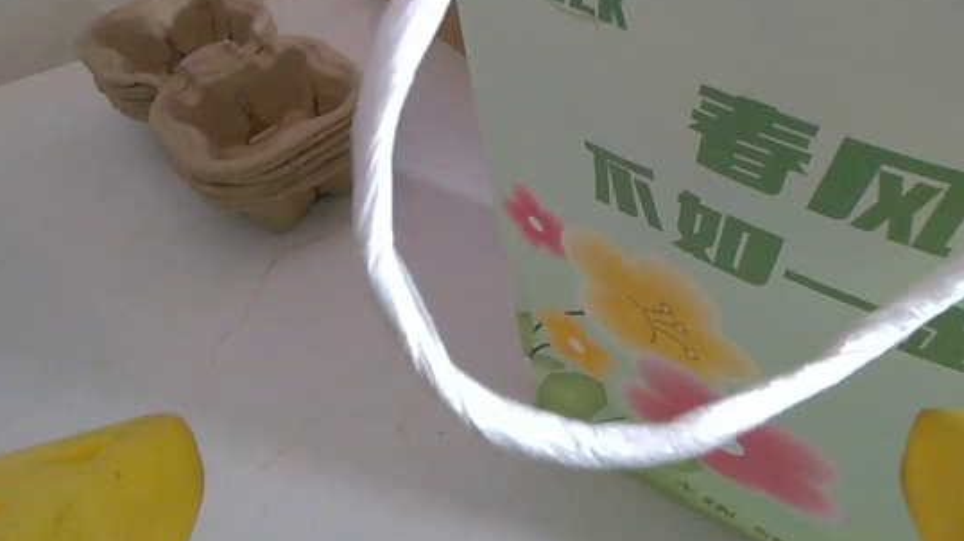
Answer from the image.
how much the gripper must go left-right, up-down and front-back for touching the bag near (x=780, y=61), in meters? Right 0.037 m, then up 0.041 m, then forward 0.042 m
